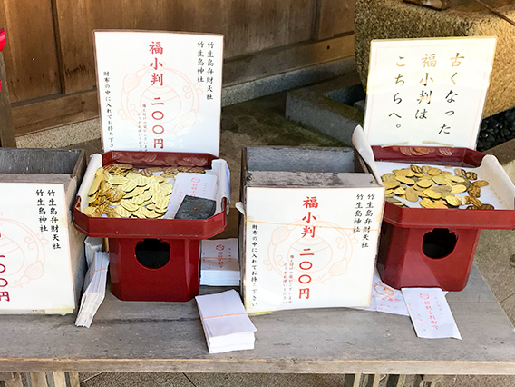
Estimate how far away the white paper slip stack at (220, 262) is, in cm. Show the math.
Edge pixels: (220, 238), (220, 286)
Physical size ≈ 13.3 cm
Apparent size = 286 − 238 = 48 px
Focal length ≈ 590 px
Distance = focal length × physical size / apparent size = 590 × 13.3 / 48 = 163.5 cm
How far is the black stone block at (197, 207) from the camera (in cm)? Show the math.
Edge pixels: (179, 207), (215, 210)
Physical size ≈ 9.2 cm
Apparent size = √((215 − 179)² + (210 − 207)²) = 36 px
Distance = focal length × physical size / apparent size = 590 × 9.2 / 36 = 150.8 cm
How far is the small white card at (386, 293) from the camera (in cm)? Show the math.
Edge pixels: (376, 267), (376, 311)
Physical size ≈ 11.3 cm
Apparent size = 311 − 267 = 44 px
Distance = focal length × physical size / apparent size = 590 × 11.3 / 44 = 151.5 cm
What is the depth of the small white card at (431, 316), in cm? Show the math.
Edge pixels: (401, 288), (460, 339)
Physical size ≈ 19.9 cm
Apparent size = √((460 − 401)² + (339 − 288)²) = 78 px
Distance = focal length × physical size / apparent size = 590 × 19.9 / 78 = 150.5 cm
